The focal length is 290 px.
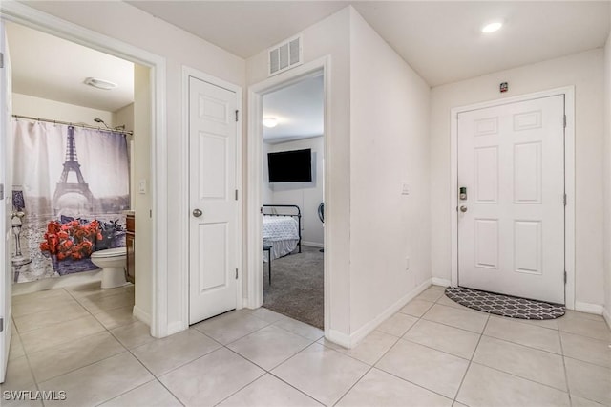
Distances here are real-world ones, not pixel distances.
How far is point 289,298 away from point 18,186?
127 inches

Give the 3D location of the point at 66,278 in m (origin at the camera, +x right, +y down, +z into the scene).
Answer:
(-2.87, 0.90, 3.43)

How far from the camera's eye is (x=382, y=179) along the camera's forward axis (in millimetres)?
2373

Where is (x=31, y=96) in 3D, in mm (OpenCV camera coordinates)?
(-3503, -1358, 3648)

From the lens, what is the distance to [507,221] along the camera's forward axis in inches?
116

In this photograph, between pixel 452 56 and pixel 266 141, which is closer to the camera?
pixel 452 56

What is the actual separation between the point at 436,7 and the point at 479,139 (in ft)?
5.41

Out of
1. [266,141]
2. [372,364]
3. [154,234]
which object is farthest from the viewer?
[266,141]

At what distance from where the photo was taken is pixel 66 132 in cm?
347

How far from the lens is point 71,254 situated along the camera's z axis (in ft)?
11.1

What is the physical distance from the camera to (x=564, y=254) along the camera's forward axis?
267 centimetres

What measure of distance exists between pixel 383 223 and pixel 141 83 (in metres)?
2.32

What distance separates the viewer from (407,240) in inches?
110

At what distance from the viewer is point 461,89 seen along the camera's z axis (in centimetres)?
318

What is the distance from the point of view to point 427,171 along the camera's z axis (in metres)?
3.31

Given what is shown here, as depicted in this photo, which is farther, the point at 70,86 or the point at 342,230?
the point at 70,86

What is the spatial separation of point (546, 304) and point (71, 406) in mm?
3675

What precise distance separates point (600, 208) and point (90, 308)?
4708mm

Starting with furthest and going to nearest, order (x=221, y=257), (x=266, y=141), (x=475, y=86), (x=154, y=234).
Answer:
1. (x=266, y=141)
2. (x=475, y=86)
3. (x=221, y=257)
4. (x=154, y=234)

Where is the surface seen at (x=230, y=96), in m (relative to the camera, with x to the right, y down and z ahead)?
(-0.67, -0.96, 2.55)

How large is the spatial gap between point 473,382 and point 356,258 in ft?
3.08

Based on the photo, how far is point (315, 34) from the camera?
213cm

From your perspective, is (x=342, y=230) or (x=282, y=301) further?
(x=282, y=301)
